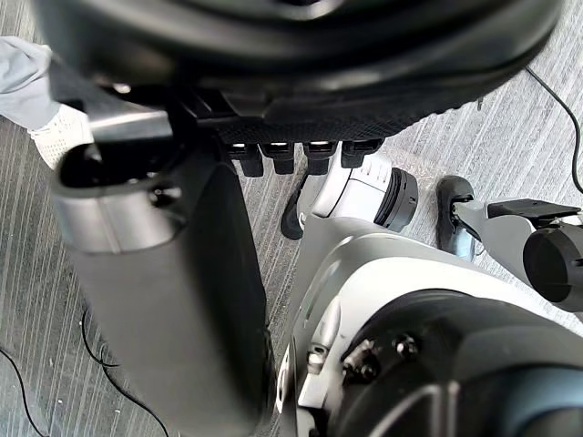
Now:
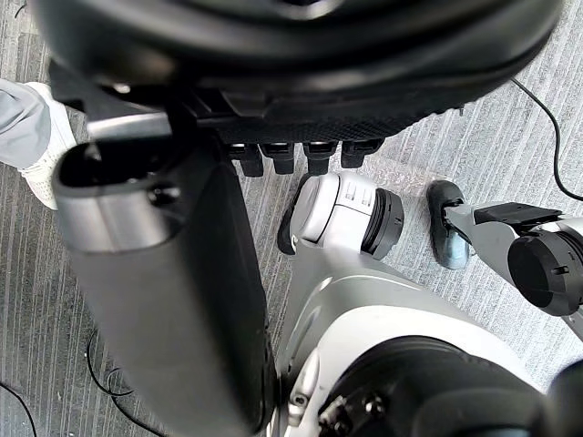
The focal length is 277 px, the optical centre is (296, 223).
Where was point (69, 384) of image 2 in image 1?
[62, 351]
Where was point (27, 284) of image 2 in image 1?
[28, 248]
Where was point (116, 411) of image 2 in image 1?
[106, 382]
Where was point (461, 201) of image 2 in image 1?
[471, 198]
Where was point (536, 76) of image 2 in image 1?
[558, 76]
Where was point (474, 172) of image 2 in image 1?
[487, 170]
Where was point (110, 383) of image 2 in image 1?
[103, 353]
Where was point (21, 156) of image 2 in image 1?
[32, 116]
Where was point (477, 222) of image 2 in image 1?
[491, 216]
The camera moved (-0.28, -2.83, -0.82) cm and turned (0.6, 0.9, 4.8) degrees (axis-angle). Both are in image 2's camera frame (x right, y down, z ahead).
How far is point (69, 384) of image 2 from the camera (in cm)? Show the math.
Match in image 1: (62, 351)
Lens distortion: small
Corrected for the turn = (62, 351) rotated by (-0.6, -0.9, -4.8) degrees = (65, 376)
Disparity in y = 376 - 384 = -8 px, too small to triangulate
Depth ≈ 80.7 cm
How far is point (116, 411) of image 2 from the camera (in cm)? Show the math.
Match in image 1: (106, 382)
Lens distortion: small
Corrected for the turn = (106, 382) rotated by (-0.6, -0.9, -4.8) degrees = (113, 403)
Disparity in y = 403 - 411 = -8 px, too small to triangulate
Depth ≈ 81.4 cm
